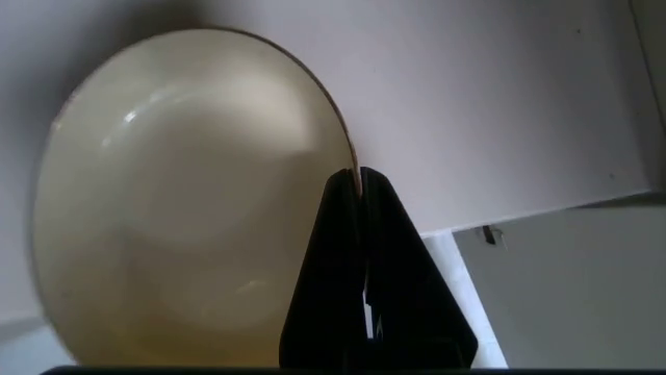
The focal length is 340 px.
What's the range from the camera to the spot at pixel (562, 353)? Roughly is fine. The spot at pixel (562, 353) sits about 31 cm away.
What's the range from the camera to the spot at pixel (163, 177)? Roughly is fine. The spot at pixel (163, 177) sits about 17 cm away.
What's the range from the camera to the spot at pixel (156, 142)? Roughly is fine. The spot at pixel (156, 142) sits about 17 cm away.
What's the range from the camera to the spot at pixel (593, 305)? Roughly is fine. The spot at pixel (593, 305) sits about 25 cm away.
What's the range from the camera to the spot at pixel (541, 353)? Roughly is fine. The spot at pixel (541, 353) sits about 35 cm away.
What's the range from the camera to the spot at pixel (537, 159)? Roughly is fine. The spot at pixel (537, 159) sits about 18 cm away.
